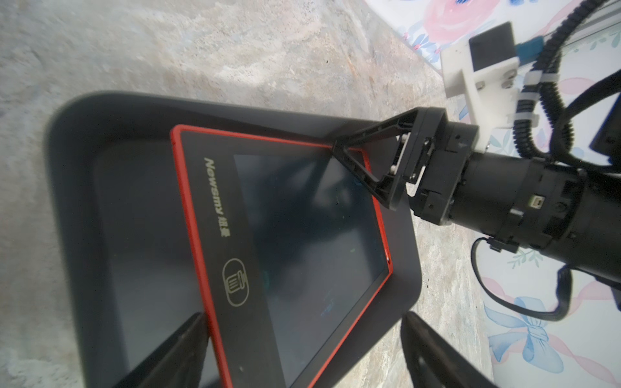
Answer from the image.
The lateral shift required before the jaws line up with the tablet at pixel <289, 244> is 12 mm left.
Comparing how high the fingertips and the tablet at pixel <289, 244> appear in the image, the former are lower.
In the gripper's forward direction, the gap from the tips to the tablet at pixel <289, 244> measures 66 mm.
